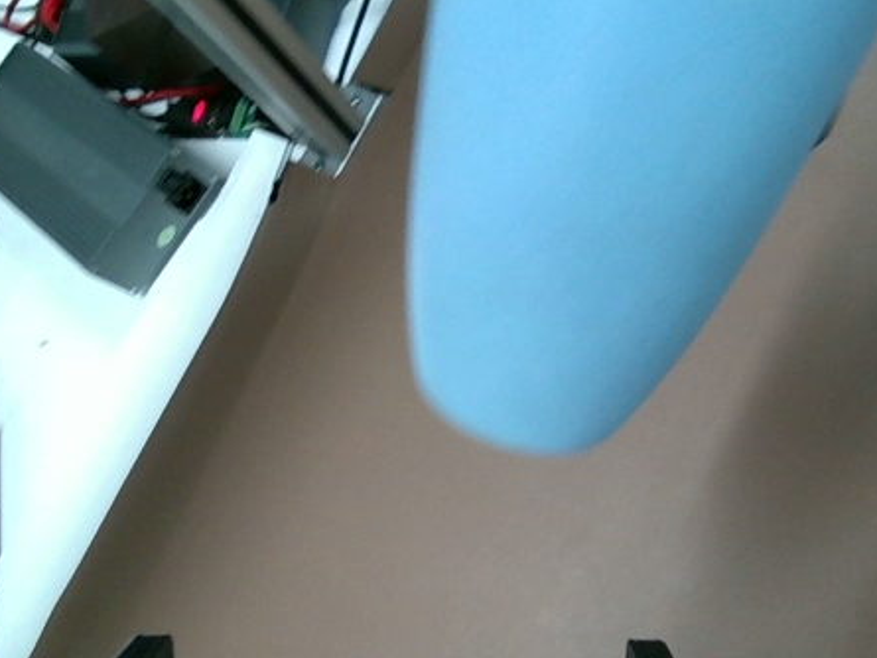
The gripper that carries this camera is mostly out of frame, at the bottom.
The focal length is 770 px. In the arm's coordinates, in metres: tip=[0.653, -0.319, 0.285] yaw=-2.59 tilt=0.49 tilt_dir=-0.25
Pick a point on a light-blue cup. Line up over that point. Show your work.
Light-blue cup: pixel (639, 67)
Going straight down, the gripper lands at: (619, 598)
Gap right in the image ~ 0.064 m
Gap up in the image ~ 0.100 m
Image right, in the arm's axes = (cos(yaw), sin(yaw)) = (cos(-2.59), sin(-2.59)) = (-0.852, -0.524)
Image up, in the arm's axes = (-sin(yaw), cos(yaw)) = (0.524, -0.852)
Move = gap right * image right + gap up * image up = 0.064 * (-0.852, -0.524) + 0.100 * (0.524, -0.852) = (-0.002, -0.119) m
Goal = tip + move = (0.653, -0.319) + (-0.002, -0.119) = (0.651, -0.438) m
Length of the move = sqrt((-0.002)**2 + (-0.119)**2) = 0.119 m
Lined up before moving (within 0.02 m)? 0.119 >= 0.02, so no
